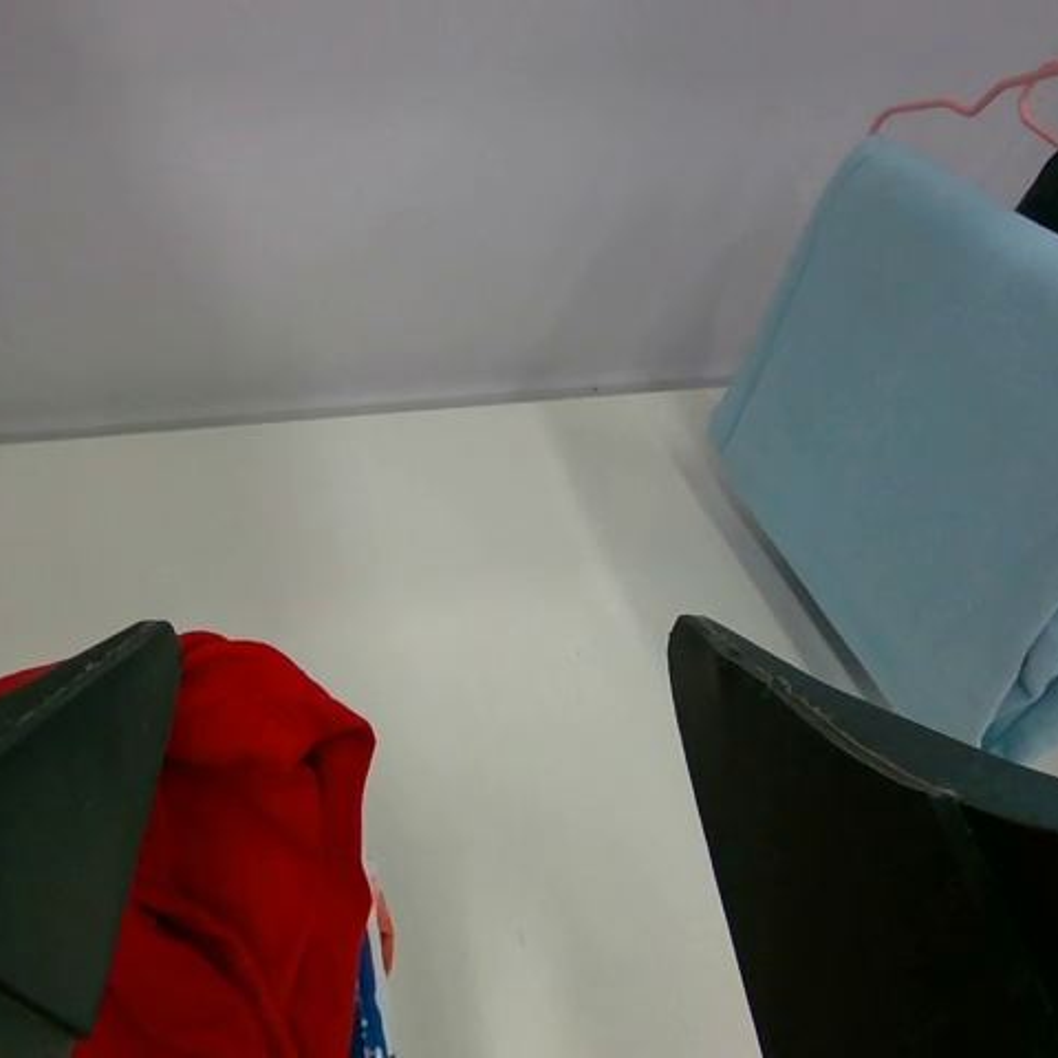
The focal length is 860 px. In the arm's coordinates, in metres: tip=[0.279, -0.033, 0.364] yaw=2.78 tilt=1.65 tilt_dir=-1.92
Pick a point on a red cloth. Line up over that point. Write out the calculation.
Red cloth: at (250, 904)
Where the gripper would land: (387, 998)
Error right in the picture: about -0.044 m
Error up in the picture: about 0.011 m
Picture right, in the arm's axes = (cos(yaw), sin(yaw)) = (cos(2.78), sin(2.78)) = (-0.935, 0.354)
Picture up, in the arm's axes = (-sin(yaw), cos(yaw)) = (-0.354, -0.935)
Move = error right * picture right + error up * picture up = -0.044 * (-0.935, 0.354) + 0.011 * (-0.354, -0.935) = (0.037, -0.026) m
New position = tip + move = (0.279, -0.033) + (0.037, -0.026) = (0.316, -0.059) m
Distance to move = sqrt(0.037^2 + (-0.026)^2) = 0.045 m
Lined up before moving (within 0.02 m)? 0.045 >= 0.02, so no
